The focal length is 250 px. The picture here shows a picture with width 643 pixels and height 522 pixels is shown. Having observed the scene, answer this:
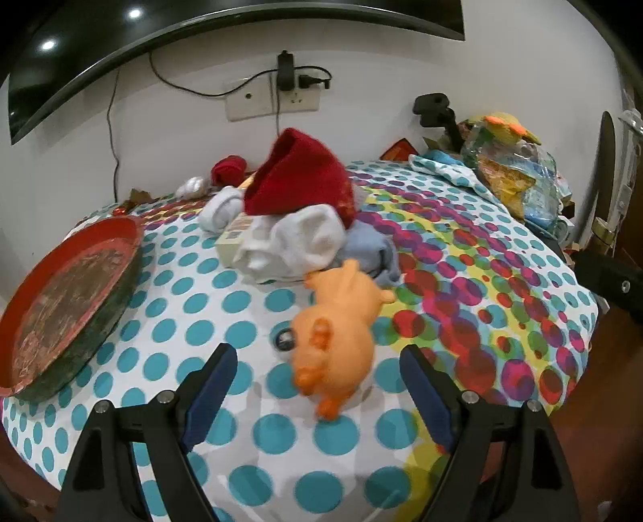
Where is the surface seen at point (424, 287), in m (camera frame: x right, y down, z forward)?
(0.092, 0.009, 0.197)

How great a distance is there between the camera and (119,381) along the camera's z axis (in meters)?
0.14

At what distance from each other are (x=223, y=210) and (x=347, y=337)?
216 millimetres

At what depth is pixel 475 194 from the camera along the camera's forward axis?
0.36 m

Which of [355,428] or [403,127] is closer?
[355,428]

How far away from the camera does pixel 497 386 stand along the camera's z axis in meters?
0.12

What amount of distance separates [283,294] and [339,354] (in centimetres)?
10.5

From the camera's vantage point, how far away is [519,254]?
22.4 centimetres

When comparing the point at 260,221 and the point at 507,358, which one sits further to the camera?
the point at 260,221

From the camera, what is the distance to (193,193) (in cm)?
36.4

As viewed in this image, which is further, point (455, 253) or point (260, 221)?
point (455, 253)

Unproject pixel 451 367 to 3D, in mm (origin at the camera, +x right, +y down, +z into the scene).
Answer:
(90, 60, 139)

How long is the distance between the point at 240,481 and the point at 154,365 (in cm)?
10.8

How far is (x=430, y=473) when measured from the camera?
0.09 m

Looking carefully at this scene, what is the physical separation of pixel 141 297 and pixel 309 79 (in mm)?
434

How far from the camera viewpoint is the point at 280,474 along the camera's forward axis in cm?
9.9

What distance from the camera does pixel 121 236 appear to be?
302mm

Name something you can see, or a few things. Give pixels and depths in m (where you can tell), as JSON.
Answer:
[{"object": "dotted tablecloth", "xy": [201, 305], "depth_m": 0.195}, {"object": "grey-blue sock", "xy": [374, 245], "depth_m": 0.174}, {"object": "round red tray", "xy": [68, 297]}, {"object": "small box", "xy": [233, 237], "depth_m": 0.218}, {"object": "red cloth", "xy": [302, 181], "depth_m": 0.164}, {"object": "orange rubber pig toy", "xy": [338, 341], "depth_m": 0.107}]
